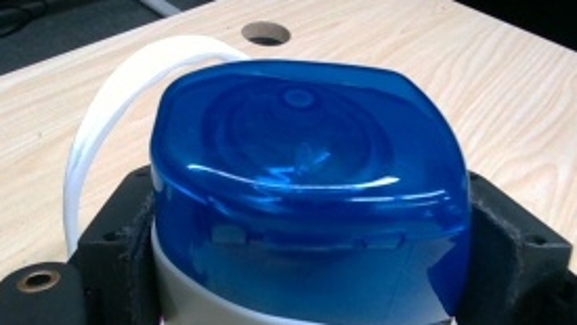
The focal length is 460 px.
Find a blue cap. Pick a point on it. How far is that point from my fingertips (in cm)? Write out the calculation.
Where the fingertips would meet: at (299, 193), depth: about 11.4 cm
Blue cap: at (311, 170), depth: about 6.8 cm
Forward = object depth - fingertip depth = 6.8 - 11.4 = -4.6 cm
Right of the fingertips: about -0.2 cm
Down from the fingertips: about -0.6 cm
Straight-line distance = sqrt(forward^2 + right^2 + down^2) = sqrt((-4.6)^2 + (-0.2)^2 + (-0.6)^2) = 4.6 cm
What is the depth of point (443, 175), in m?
0.070
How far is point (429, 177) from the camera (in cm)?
6.9
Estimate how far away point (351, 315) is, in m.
0.071
